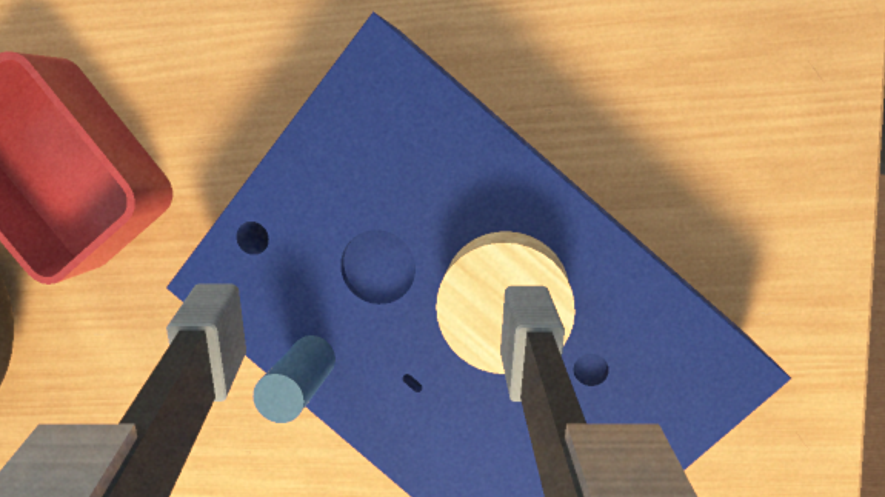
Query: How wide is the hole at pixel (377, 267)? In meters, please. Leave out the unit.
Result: 0.028
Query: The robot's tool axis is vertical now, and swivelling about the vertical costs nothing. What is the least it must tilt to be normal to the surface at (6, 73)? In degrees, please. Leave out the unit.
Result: 90
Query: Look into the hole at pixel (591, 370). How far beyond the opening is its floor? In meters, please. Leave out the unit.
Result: 0.005
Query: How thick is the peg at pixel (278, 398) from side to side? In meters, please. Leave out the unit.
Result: 0.017
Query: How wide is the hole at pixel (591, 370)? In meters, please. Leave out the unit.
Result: 0.012
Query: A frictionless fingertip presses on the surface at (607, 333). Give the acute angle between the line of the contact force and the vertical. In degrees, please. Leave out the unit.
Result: 0
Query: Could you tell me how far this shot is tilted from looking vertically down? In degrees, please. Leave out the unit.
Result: 14
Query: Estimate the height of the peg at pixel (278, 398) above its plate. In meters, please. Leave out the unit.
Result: 0.036
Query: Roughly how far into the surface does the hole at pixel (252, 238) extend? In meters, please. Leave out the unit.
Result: 0.020
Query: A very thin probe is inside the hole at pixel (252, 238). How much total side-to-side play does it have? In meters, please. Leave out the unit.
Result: 0.013
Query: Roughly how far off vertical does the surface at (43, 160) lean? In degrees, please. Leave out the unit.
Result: 90
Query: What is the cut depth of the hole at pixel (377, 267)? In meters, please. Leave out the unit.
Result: 0.005
